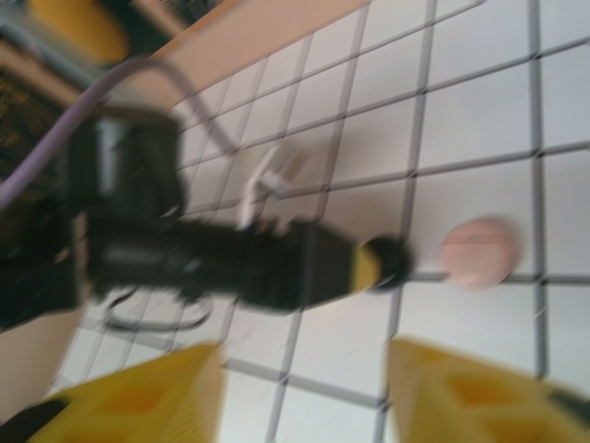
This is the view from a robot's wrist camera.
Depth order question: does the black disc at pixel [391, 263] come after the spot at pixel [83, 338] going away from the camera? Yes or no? No.
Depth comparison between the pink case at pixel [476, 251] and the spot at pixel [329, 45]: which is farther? The spot at pixel [329, 45].
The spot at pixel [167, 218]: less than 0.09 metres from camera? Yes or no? No.
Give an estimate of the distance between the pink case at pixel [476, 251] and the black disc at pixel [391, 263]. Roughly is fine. 0.06 metres.
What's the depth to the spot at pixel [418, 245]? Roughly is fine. 0.31 metres.
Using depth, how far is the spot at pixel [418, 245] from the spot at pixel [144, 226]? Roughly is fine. 0.21 metres.
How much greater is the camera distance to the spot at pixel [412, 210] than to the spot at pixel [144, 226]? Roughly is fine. 0.09 metres.
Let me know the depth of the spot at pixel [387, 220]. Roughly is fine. 0.34 metres.
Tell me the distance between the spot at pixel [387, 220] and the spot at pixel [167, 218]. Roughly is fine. 0.20 metres.
